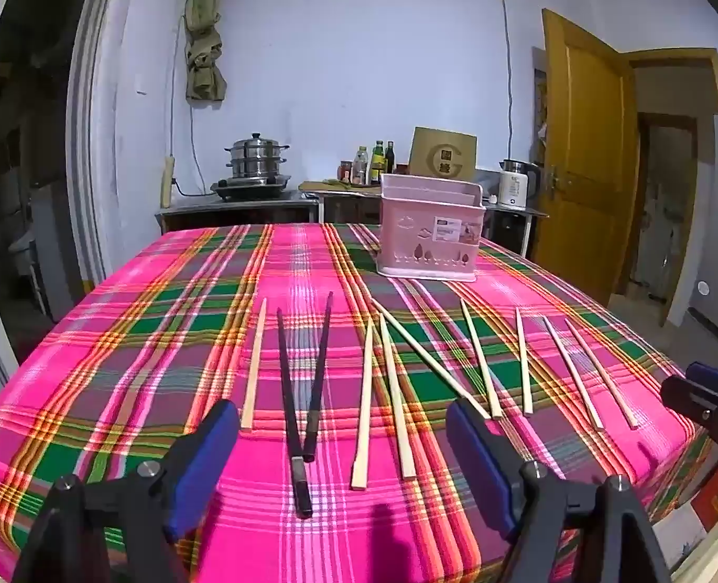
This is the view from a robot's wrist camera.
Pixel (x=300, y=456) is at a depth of 16.5cm.
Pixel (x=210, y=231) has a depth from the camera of 66.9cm.
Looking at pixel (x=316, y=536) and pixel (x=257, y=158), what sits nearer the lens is pixel (x=316, y=536).
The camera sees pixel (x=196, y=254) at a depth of 52.0cm.
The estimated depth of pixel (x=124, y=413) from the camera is 17.4cm.
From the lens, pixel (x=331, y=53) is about 142.8cm away.
